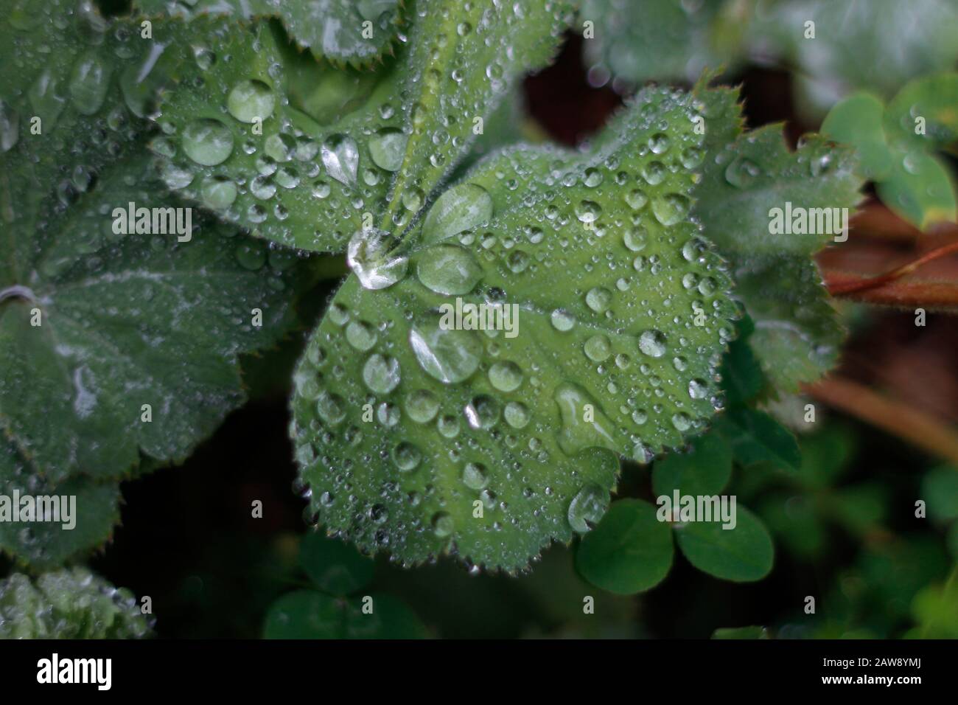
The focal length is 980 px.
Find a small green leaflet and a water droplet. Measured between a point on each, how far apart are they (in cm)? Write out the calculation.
Small green leaflet: pixel (519, 389), depth ≈ 9.1 cm
Water droplet: pixel (446, 351), depth ≈ 9.2 cm
Offset across the image ≈ 0.8 cm
Depth offset = 9.2 - 9.1 = 0.1 cm
Distance = sqrt(offset across the image^2 + depth offset^2) = sqrt(0.8^2 + 0.1^2) = 0.8 cm
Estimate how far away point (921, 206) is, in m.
0.126
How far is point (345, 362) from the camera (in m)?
0.093
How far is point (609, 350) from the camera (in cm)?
9.1
